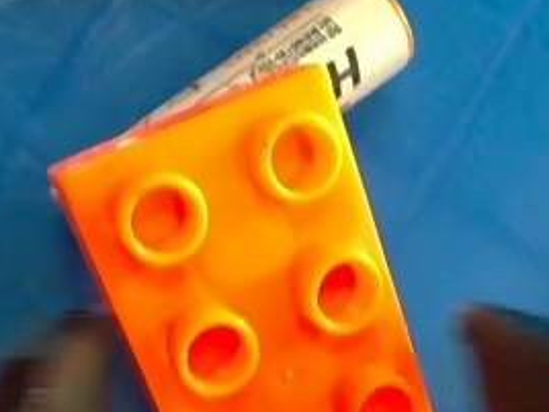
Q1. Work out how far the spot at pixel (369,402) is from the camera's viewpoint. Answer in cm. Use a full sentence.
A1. The spot at pixel (369,402) sits 9.7 centimetres from the camera.

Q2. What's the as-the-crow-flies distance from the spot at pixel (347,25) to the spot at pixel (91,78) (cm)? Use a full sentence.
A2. As the crow flies, the spot at pixel (347,25) to the spot at pixel (91,78) is 3.6 centimetres.

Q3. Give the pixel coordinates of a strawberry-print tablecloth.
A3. I can't tell, because I don't see any strawberry-print tablecloth.

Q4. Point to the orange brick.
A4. (271,392)

